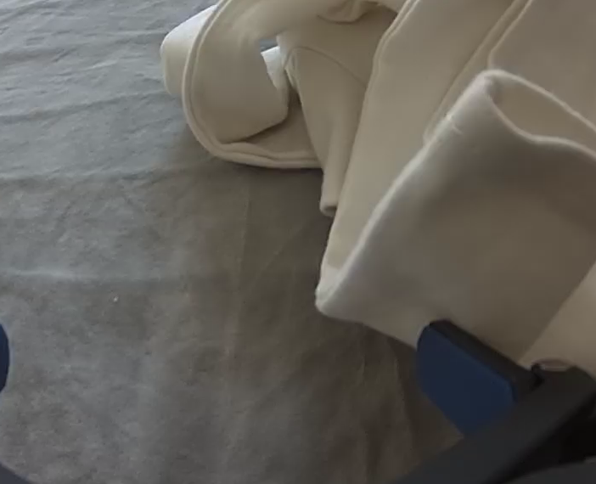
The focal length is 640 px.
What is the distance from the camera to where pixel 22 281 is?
0.847 feet

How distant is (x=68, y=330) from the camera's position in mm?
242

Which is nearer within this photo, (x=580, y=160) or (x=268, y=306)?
(x=580, y=160)

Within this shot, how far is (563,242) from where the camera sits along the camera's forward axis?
12.3cm

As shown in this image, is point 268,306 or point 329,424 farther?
point 268,306

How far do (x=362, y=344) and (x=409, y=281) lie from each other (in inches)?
4.03

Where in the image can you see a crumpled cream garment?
(458,104)

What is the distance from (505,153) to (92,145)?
0.820ft

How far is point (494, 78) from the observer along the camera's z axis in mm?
106

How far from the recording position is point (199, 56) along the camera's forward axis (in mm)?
257

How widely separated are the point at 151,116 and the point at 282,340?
15.0 centimetres

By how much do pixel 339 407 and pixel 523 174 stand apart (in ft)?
0.427

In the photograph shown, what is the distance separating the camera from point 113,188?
0.289m

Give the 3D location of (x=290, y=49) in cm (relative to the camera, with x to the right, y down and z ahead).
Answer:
(-0.2, -9.0, 28.8)

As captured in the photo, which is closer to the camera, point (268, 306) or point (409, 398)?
point (409, 398)

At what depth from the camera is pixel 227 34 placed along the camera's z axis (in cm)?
25.2

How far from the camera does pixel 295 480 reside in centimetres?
20.3

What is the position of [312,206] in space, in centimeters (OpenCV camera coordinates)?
(0.6, -1.5, 27.8)
